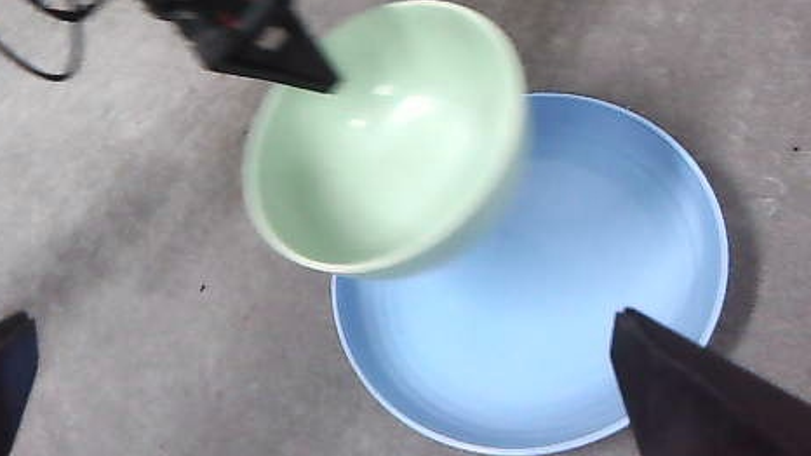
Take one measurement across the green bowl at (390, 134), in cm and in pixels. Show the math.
Actual size ≈ 14.7 cm
Edge pixels: (276, 249), (498, 28)
Size in the image = √((498 − 276)² + (249 − 28)²) = 313 px
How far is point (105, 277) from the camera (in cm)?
54.3
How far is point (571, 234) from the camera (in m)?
0.412
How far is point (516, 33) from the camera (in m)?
0.508
